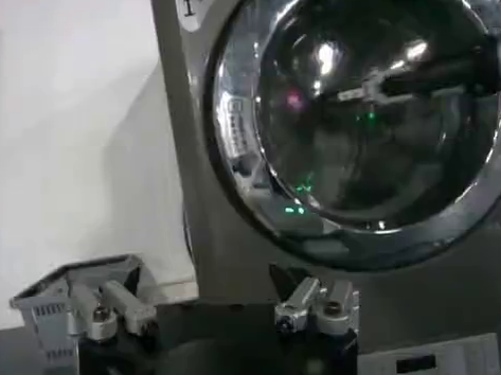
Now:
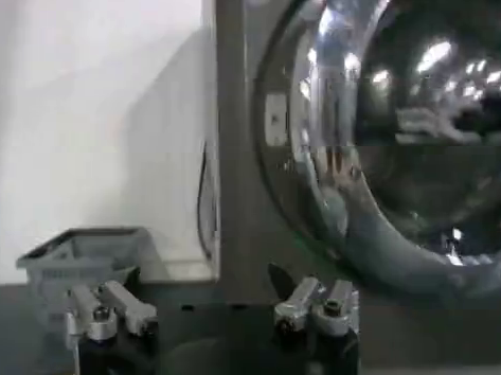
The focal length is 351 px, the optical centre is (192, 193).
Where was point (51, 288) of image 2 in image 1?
[48, 323]
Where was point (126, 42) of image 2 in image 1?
[96, 81]
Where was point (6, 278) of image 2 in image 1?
[5, 322]
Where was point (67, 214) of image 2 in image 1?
[59, 251]
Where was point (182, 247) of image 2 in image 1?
[176, 268]
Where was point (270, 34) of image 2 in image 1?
[209, 56]
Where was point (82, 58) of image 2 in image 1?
[56, 101]
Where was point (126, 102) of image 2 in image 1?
[103, 136]
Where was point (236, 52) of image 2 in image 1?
[182, 76]
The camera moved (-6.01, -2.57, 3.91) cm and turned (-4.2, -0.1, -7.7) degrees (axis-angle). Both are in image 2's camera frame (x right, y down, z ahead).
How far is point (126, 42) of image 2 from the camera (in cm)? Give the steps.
Match in image 1: (96, 81)
Lens distortion: small
Corrected for the turn = (96, 81) rotated by (4.2, 0.1, 7.7) degrees = (112, 40)
Parallax in x = 112 - 126 = -14 px
Pixels from centre = 112 - 192 = -80 px
Depth = (focal length × move right - pixels from centre × move ahead) / parallax = (351 × (-6.01) - (-80) × 3.91) / (-14) = (-2109.51 - (-312.8)) / (-14) = -1796.71 / (-14) = 128.3 cm
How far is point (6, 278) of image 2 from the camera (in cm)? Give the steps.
Match in image 1: (5, 322)
Lens distortion: small
Corrected for the turn = (5, 322) rotated by (4.2, 0.1, 7.7) degrees = (-4, 268)
Parallax in x = -4 - 6 = -10 px
Pixels from centre = -4 - 192 = -196 px
Depth = (focal length × move right - pixels from centre × move ahead) / parallax = (351 × (-6.01) - (-196) × 3.91) / (-10) = (-2109.51 - (-766.36)) / (-10) = -1343.15 / (-10) = 134.3 cm
